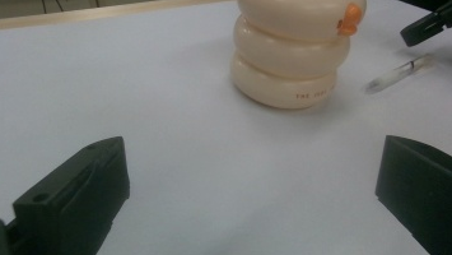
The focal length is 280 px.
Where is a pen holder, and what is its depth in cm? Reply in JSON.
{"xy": [297, 23], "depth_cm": 19.6}
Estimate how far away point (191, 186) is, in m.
0.183
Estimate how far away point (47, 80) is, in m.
0.254
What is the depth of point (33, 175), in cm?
17.9
